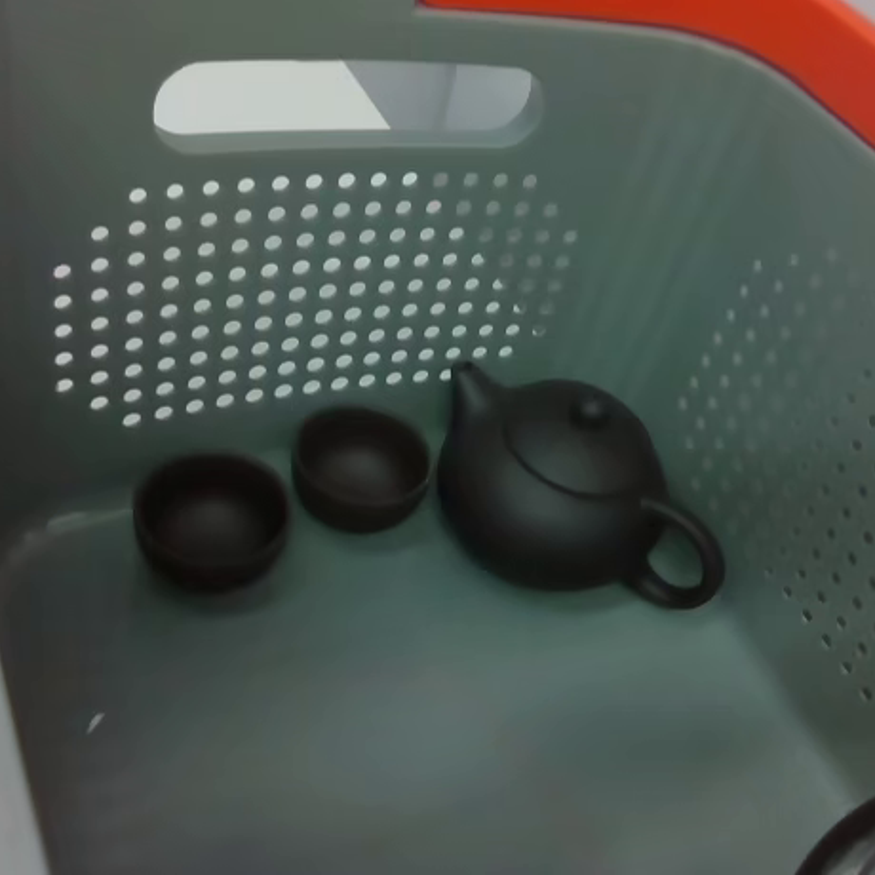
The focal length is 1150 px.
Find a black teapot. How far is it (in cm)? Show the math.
Position in the image: (548, 474)
Edges: (570, 587), (601, 392)
Apparent size = √((601 − 570)² + (587 − 392)²) = 197 px
Physical size ≈ 7.1 cm
Distance from the camera = focal length × physical size / apparent size = 1150 × 7.1 / 197 = 41.4 cm
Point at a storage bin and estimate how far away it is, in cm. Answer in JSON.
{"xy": [742, 223], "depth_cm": 38.7}
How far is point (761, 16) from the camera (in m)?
0.35
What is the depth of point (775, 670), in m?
0.41
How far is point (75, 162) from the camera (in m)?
0.30
